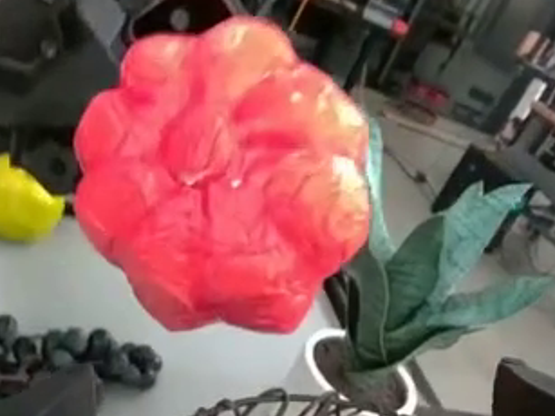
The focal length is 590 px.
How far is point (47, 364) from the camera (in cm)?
38.2
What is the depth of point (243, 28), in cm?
13.4
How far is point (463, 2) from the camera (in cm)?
444.1
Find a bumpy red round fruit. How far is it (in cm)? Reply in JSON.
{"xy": [223, 198], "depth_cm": 13.0}
